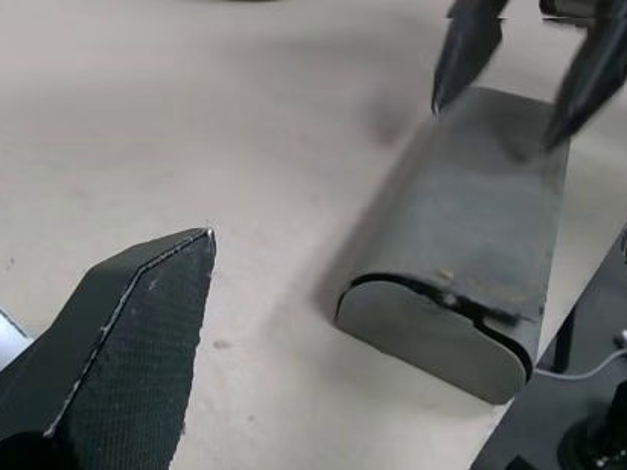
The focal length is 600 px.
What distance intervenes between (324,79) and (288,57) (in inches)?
0.94

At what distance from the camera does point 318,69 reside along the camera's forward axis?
0.964ft

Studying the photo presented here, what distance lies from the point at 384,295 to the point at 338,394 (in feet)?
0.094

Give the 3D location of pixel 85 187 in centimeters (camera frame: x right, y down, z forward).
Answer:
(-7.2, -1.5, 19.5)

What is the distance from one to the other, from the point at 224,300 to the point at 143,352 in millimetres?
99

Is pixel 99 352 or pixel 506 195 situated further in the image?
pixel 506 195

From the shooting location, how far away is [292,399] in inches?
6.14

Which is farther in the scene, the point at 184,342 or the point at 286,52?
the point at 286,52

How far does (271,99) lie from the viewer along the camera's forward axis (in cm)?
26.2

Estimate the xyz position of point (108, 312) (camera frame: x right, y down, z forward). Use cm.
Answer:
(-2.3, 0.9, 6.9)

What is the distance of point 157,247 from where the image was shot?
89 mm

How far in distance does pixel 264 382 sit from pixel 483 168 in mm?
113

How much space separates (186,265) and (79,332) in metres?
0.026

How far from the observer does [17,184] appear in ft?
0.620

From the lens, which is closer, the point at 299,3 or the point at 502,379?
the point at 502,379

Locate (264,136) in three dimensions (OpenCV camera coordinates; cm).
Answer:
(-2.0, -4.0, 24.0)

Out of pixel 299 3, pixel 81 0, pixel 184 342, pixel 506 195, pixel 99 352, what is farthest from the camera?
pixel 299 3

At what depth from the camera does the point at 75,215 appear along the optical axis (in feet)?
0.607

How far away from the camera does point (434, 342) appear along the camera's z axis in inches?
6.47

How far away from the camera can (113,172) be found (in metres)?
0.203

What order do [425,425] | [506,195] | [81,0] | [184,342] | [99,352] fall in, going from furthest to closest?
1. [81,0]
2. [506,195]
3. [425,425]
4. [184,342]
5. [99,352]

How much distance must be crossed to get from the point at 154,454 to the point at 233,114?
18.5 cm

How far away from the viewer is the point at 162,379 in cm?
8.1
